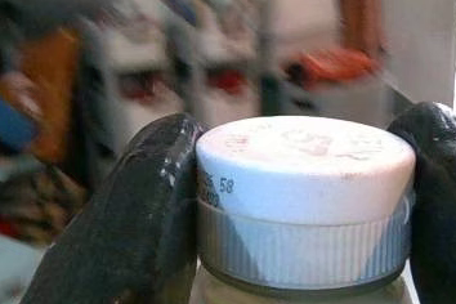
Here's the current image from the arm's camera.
The width across the white screw cap at 304,177 works out to 3.3 cm.
The range from the camera to the white screw cap at 304,177 is 7.3 cm.
